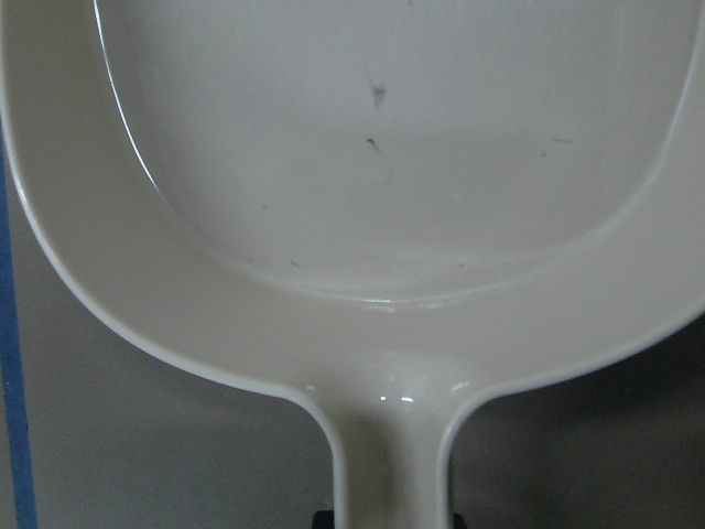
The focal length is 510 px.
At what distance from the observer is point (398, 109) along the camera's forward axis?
174 millimetres

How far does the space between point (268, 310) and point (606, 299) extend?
0.11 metres

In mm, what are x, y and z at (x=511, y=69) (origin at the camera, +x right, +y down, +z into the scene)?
(52, -64, 167)

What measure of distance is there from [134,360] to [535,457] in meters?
0.16

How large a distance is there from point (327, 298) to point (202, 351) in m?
0.05

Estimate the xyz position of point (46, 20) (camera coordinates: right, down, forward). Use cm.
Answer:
(-10.6, -8.5, 17.6)

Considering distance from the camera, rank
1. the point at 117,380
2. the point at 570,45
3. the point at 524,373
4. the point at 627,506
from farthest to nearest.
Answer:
1. the point at 117,380
2. the point at 627,506
3. the point at 570,45
4. the point at 524,373

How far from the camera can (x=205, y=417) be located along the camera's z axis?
0.674ft

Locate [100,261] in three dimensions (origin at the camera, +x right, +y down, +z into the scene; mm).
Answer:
(-82, -2, 166)

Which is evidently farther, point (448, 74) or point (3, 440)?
point (3, 440)

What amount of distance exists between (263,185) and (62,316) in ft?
0.34

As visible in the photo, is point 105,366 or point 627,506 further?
point 105,366

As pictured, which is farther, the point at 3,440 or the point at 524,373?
the point at 3,440

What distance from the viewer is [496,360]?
14.8 cm

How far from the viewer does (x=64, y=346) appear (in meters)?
0.21

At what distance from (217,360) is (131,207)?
0.233ft

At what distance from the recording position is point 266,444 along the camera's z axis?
0.20 meters

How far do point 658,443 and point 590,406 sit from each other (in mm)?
27

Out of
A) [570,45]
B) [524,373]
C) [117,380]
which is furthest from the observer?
[117,380]

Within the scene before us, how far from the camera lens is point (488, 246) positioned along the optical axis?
0.576 ft

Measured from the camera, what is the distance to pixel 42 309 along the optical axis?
0.21 m

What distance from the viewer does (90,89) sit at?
185 mm

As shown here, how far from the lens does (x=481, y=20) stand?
0.17 meters
